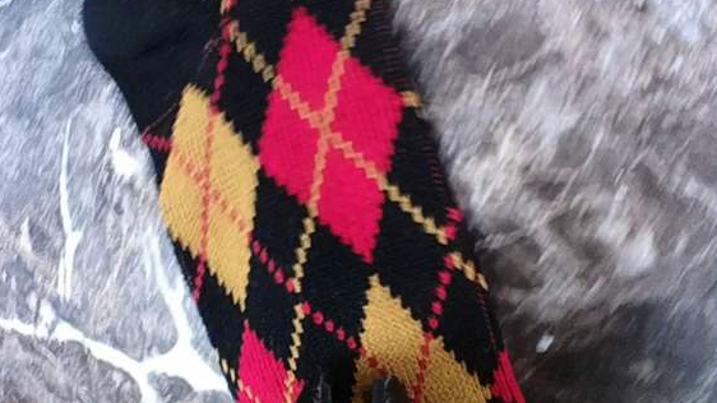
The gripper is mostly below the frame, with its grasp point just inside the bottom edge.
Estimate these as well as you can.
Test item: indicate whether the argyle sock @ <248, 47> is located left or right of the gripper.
left
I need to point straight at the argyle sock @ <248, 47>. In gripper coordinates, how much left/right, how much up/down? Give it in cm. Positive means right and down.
[-2.6, -7.1]
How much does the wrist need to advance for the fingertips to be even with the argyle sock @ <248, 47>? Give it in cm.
4.6
